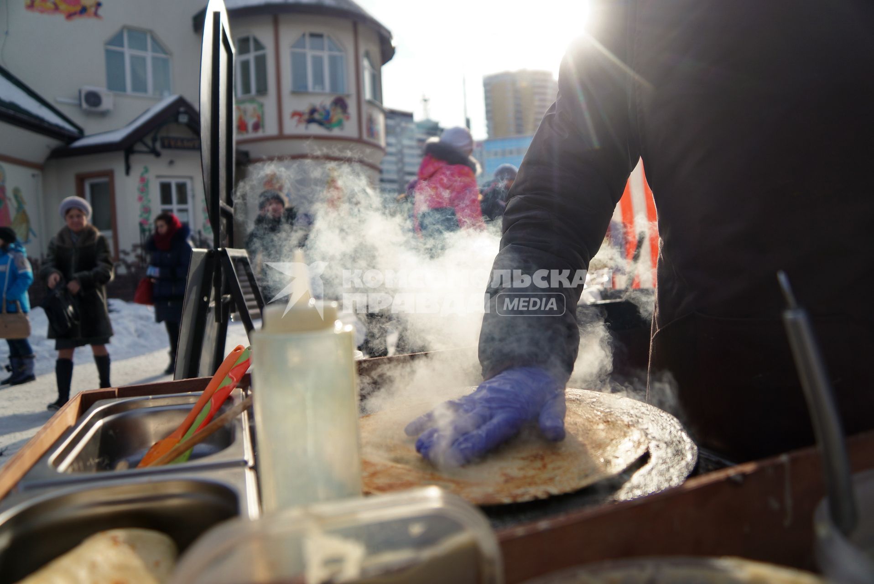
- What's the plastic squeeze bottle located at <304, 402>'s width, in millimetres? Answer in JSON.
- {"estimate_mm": 80}
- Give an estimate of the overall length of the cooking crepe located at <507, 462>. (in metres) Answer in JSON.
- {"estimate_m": 0.316}
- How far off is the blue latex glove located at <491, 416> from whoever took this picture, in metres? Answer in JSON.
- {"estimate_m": 0.735}
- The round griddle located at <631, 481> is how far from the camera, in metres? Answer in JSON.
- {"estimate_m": 0.666}
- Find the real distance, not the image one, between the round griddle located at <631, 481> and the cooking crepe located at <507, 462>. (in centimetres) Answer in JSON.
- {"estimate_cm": 13.2}
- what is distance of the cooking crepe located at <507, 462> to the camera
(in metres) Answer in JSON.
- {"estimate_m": 0.709}
